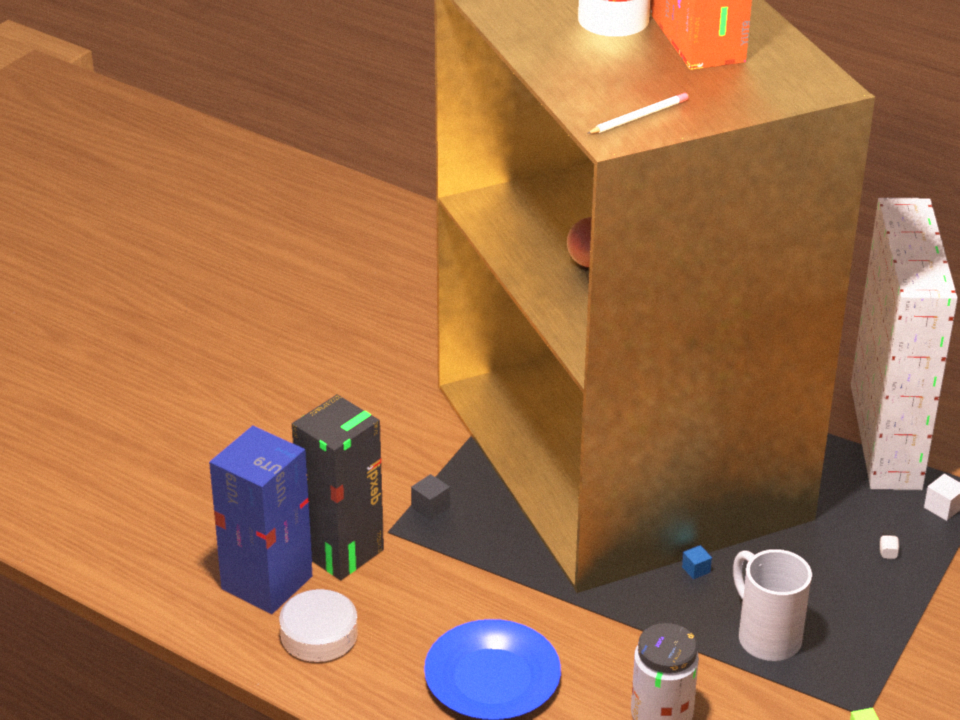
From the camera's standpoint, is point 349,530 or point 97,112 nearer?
point 349,530

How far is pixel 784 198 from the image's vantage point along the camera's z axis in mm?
2124

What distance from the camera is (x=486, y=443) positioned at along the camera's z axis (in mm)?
2546

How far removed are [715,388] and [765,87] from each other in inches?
13.38

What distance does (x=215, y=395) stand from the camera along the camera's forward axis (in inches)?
103.59

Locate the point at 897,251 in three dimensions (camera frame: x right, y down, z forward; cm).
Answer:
(48.2, -12.5, 238.6)

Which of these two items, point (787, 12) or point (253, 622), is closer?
point (253, 622)

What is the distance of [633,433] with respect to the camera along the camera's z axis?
7.330 feet

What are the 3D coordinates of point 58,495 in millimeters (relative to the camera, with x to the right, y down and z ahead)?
(-505, 162, 2479)

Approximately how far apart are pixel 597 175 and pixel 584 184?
0.483m

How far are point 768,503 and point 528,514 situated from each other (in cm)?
28.2

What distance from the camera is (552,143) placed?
2.484m

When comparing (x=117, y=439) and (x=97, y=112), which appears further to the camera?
(x=97, y=112)

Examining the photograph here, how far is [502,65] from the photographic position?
7.834ft

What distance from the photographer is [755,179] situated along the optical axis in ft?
6.863

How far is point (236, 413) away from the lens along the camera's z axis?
2.603 m

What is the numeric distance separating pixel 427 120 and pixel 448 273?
192.4 centimetres
